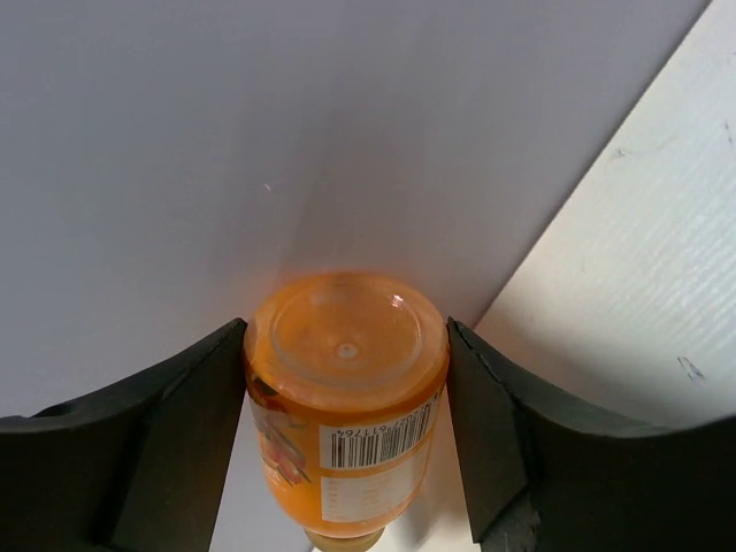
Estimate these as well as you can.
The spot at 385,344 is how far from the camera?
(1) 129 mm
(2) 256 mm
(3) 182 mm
1
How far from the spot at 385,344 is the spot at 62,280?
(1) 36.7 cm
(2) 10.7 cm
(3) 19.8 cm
2
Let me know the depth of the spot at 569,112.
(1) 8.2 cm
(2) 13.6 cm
2
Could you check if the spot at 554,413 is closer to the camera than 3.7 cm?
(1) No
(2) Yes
1
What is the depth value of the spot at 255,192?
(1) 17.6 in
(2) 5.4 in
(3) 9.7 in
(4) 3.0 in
2
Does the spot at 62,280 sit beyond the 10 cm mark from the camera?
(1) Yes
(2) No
1
